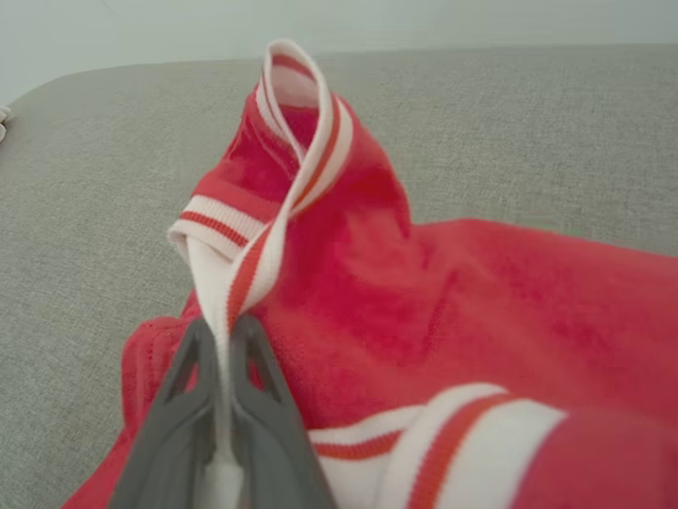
Does the point at x=210, y=136 lie farther from the camera than the garment seen at x=543, y=319?
Yes
What's the range from the camera to the point at x=68, y=245? I need it in m. Leave out the unit.
0.254
Answer this for the image: the point at x=56, y=278 closer to the camera than the point at x=20, y=61?
Yes
From where this photo was taken, how far away is the point at x=35, y=259? I need it in m. Leave out the unit.
0.253
What is the depth value of the point at x=158, y=45? I need it in m. Leave out the unit.
0.656
